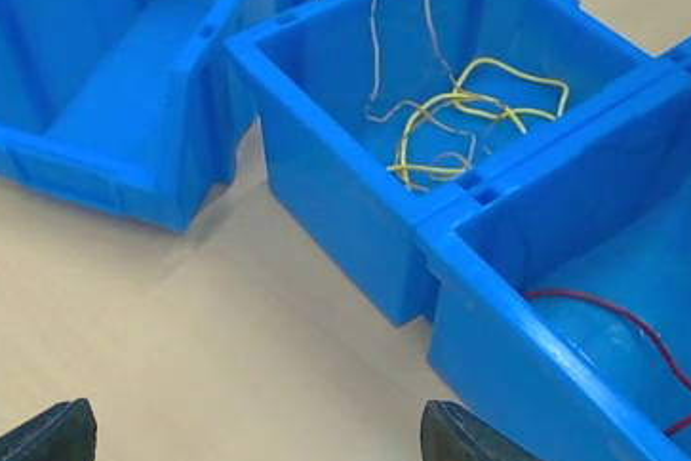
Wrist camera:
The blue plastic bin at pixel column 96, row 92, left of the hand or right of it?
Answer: Left
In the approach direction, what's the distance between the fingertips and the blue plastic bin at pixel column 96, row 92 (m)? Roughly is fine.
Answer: 0.37 metres
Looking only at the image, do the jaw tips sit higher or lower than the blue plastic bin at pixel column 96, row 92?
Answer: Lower
